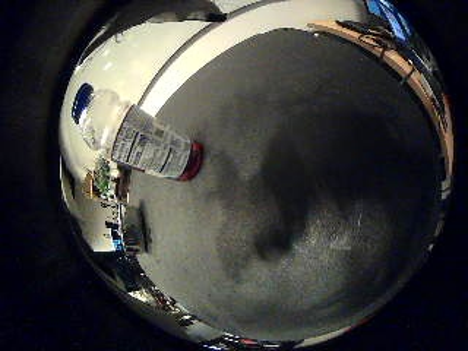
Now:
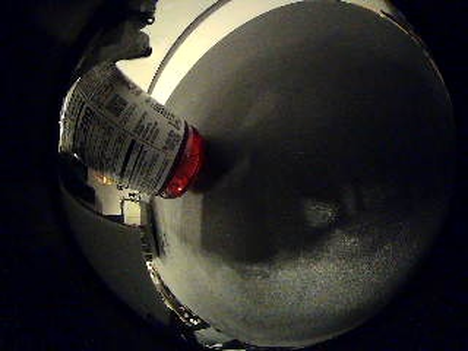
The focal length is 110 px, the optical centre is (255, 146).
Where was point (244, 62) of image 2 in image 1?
[195, 113]
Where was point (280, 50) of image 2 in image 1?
[210, 109]
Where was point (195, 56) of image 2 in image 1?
[172, 87]
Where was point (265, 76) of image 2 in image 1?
[199, 129]
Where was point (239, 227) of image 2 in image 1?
[184, 198]
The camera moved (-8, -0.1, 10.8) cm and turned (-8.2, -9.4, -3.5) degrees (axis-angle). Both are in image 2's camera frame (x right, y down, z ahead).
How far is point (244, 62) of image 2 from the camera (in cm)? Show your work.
In image 1: (195, 113)
Lens distortion: too large to triangulate
Estimated depth ~ 12.8 cm
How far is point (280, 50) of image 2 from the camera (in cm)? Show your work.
In image 1: (210, 109)
Lens distortion: too large to triangulate
Estimated depth ~ 9.8 cm
